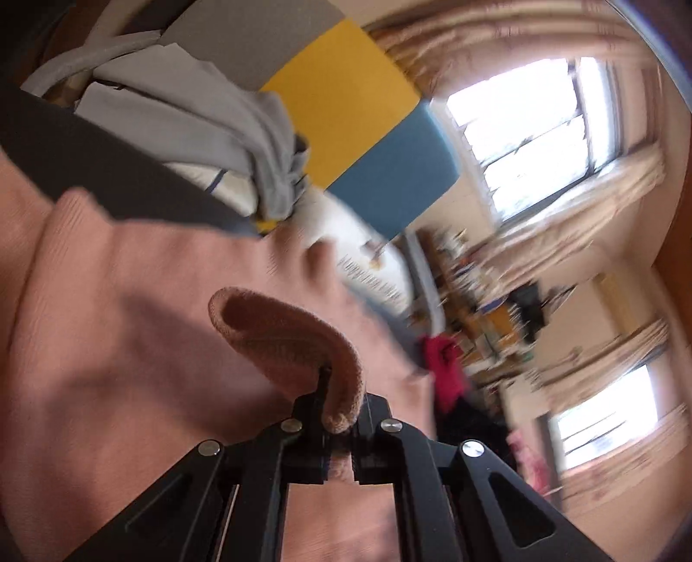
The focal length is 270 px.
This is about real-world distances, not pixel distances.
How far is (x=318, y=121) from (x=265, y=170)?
0.270m

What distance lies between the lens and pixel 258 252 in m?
0.269

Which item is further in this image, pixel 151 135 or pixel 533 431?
pixel 533 431

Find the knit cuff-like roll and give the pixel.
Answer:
[286,337]

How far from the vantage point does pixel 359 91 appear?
0.583 m

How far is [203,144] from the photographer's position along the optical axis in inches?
14.69

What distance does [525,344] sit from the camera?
2.140 meters

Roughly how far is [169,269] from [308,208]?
1.770ft

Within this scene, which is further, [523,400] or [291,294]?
[523,400]

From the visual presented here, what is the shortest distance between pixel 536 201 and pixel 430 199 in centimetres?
110.9

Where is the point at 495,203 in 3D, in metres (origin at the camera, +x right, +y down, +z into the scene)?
(0.967, -0.607, 1.391)

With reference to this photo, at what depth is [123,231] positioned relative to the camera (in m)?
0.151

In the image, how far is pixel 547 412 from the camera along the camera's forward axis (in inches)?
81.49

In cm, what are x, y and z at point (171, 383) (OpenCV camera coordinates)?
(-11.6, 5.6, 14.8)

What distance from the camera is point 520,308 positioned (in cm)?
220.5

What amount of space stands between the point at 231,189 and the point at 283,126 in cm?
23.3

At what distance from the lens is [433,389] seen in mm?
488

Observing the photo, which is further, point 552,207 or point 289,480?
point 552,207
